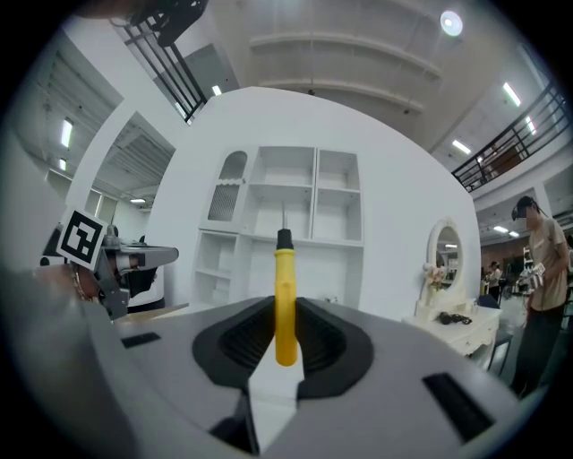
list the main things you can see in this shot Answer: There's a screwdriver in the gripper, a built-in white shelf unit, a white dressing table with a mirror, a black-and-white marker on a robot arm or gripper, a person in a cap, and railings up high.
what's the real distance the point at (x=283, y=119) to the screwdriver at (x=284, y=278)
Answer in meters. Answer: 1.660 m
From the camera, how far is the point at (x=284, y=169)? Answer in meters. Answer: 1.077 m
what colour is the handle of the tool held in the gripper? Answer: The handle is yellow with a black part near the shaft.
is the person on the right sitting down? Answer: No, the person on the right is standing.
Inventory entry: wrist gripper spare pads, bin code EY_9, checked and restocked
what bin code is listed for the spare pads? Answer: The spare pads are listed under bin code EY_9.
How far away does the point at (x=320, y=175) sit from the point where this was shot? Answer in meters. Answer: 1.041 m
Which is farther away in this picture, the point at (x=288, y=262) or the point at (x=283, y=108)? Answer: The point at (x=283, y=108)
